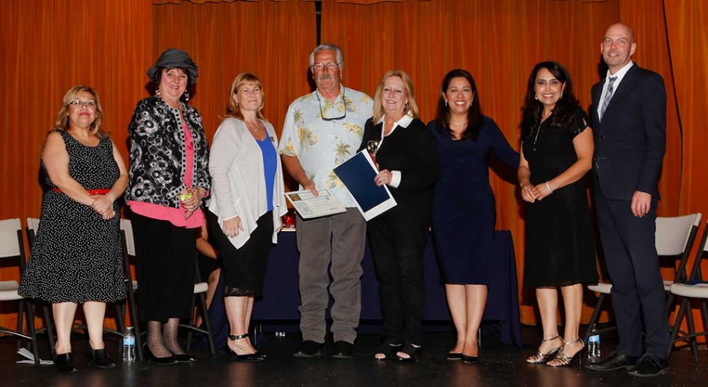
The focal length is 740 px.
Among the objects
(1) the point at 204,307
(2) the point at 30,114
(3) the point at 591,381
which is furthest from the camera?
(2) the point at 30,114

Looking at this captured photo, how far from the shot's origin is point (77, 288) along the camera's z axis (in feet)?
13.8

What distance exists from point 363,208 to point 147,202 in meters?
1.23

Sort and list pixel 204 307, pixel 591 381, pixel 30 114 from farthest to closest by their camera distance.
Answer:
pixel 30 114
pixel 204 307
pixel 591 381

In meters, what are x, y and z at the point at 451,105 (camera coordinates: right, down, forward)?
(0.57, -0.52, 4.34)

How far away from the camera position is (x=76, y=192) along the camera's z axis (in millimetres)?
4211

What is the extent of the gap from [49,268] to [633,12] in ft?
14.4

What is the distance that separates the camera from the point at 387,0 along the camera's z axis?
611cm

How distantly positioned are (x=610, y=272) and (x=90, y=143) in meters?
3.09

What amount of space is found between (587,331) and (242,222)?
2.26 m

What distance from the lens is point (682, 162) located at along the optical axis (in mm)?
5031

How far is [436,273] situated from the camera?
5008mm

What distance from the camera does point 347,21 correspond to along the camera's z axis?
6.13m

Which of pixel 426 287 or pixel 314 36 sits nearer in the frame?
pixel 426 287

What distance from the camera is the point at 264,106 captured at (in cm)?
618

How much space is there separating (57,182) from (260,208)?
1.16 meters

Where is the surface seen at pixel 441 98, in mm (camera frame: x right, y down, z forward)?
(522, -573, 4449)

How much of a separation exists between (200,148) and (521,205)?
9.56 feet

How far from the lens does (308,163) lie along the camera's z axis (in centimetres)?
455

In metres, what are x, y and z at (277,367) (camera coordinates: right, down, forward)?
(-0.44, 1.00, 4.28)

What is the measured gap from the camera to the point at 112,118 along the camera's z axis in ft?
18.5

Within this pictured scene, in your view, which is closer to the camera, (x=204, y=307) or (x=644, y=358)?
(x=644, y=358)
